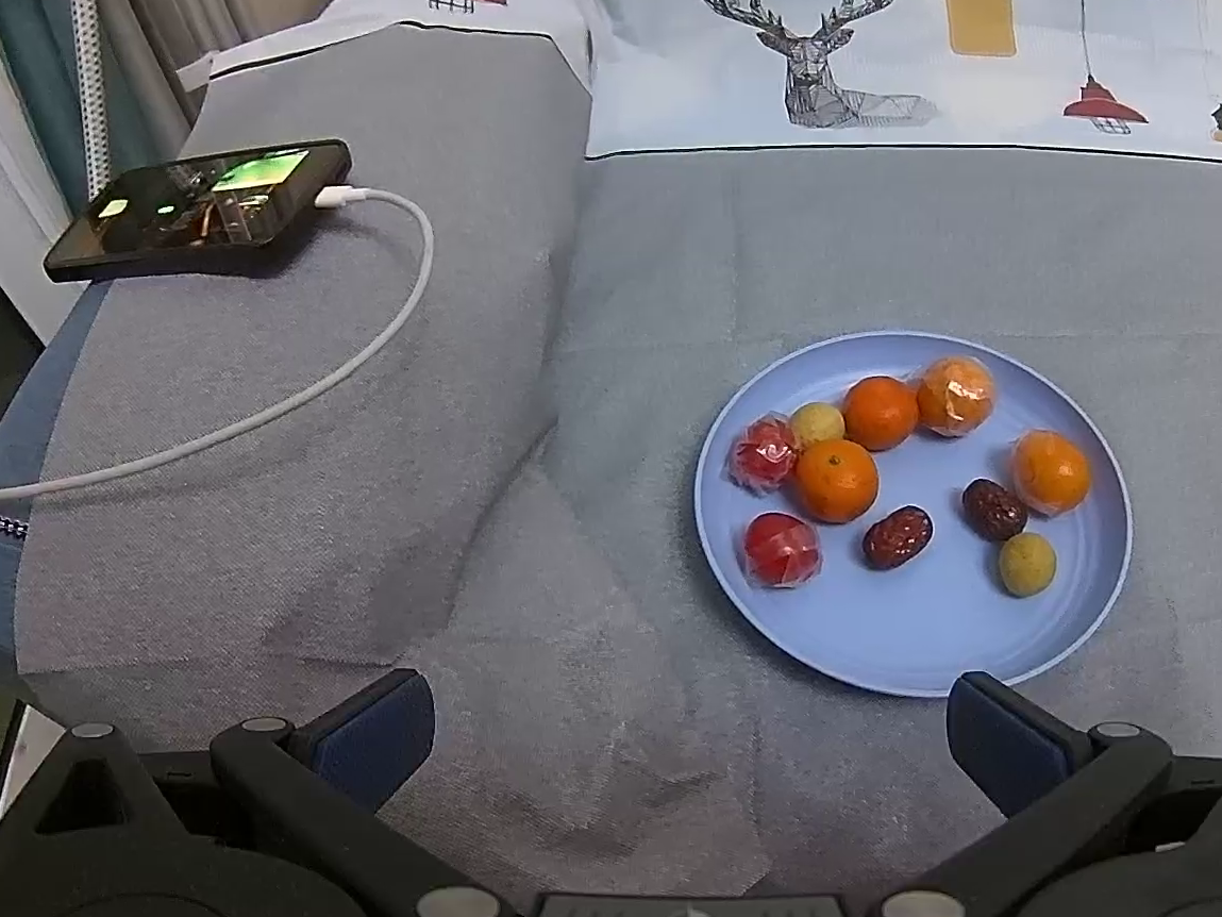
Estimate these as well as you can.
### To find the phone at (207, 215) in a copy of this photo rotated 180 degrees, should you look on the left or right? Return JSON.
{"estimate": "right"}

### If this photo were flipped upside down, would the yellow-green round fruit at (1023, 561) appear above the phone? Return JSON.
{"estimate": "yes"}

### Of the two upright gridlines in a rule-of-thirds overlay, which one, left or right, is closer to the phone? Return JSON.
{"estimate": "left"}

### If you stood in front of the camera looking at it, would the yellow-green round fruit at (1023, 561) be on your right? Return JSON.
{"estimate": "no"}

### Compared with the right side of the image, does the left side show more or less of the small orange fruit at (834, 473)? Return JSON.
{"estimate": "less"}

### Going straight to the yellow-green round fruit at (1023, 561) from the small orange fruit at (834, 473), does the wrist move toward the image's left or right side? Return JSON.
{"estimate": "right"}

